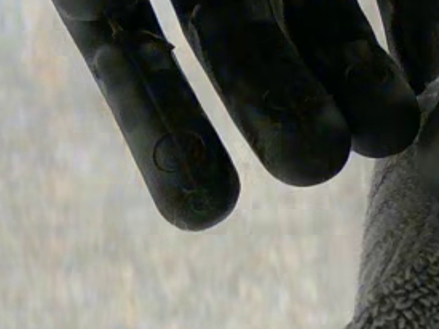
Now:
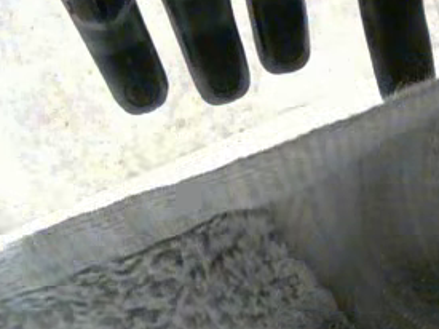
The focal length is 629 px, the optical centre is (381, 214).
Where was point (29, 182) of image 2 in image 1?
out of view
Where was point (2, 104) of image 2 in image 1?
out of view
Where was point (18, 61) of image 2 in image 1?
out of view
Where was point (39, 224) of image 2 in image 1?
out of view
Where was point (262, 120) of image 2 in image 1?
out of view
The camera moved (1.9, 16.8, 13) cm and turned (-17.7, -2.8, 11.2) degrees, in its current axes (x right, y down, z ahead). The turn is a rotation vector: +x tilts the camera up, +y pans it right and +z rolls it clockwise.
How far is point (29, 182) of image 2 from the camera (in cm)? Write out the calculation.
Same point in image 1: out of view, so can't triangulate
Depth ≈ 54.5 cm
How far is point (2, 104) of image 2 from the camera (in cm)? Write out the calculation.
Same point in image 1: out of view, so can't triangulate
Depth ≈ 52.2 cm
